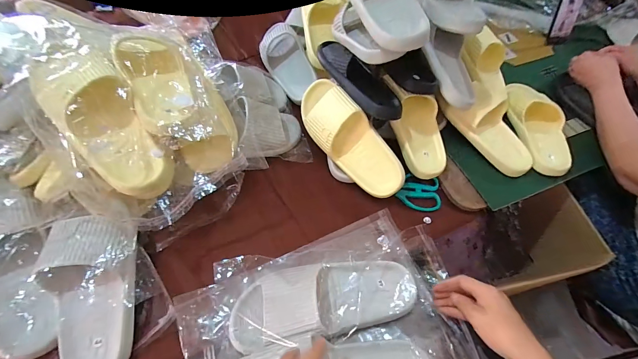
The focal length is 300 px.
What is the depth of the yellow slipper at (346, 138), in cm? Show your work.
Opposite edges: (307, 88), (397, 191)
Physical span across the view ≈ 26.2 cm
Span in the image = √((397 - 307)² + (191 - 88)²) = 137 px
Depth = focal length · physical span / span in the image = 300 · 26.2 / 137 = 57.4 cm
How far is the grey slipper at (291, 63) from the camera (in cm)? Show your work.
Opposite edges: (267, 30), (306, 89)
Physical span across the view ≈ 17.3 cm
Span in the image = √((306 - 267)² + (89 - 30)²) = 71 px
Depth = focal length · physical span / span in the image = 300 · 17.3 / 71 = 73.1 cm
